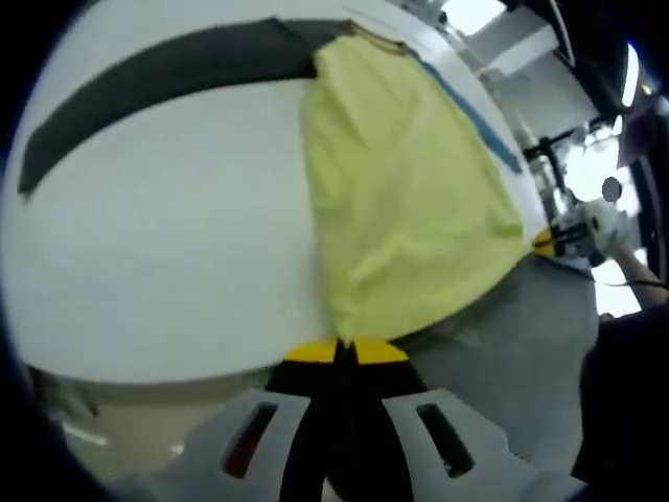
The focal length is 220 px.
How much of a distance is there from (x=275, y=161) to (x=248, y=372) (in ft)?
0.403

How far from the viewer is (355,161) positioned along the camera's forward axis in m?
0.152

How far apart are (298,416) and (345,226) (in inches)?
4.38

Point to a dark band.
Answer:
[157, 78]

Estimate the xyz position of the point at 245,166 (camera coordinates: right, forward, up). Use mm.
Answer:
(-58, 116, 46)

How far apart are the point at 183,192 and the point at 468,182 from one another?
0.935ft

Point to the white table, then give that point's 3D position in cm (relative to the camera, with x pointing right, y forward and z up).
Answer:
(157,230), at (-9.7, 8.5, 0.7)

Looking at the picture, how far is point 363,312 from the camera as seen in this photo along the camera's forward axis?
138 millimetres

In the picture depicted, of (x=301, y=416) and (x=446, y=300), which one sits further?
(x=446, y=300)

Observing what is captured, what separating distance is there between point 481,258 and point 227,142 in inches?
10.30

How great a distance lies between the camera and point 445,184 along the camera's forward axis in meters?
0.208

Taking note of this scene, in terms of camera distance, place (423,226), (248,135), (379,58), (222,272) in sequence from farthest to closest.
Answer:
(379,58), (423,226), (248,135), (222,272)

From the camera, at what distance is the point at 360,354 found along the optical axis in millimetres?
92

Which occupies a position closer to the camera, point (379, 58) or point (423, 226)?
point (423, 226)

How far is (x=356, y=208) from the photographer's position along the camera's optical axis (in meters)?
0.145

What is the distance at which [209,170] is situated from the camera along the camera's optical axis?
105mm

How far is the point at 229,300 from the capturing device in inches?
3.87

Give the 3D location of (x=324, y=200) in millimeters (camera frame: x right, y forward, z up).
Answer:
(-12, 136, 27)

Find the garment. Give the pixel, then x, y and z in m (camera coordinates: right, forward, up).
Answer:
[408,199], at (0.053, 0.176, 0.037)

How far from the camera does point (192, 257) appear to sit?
0.093 m
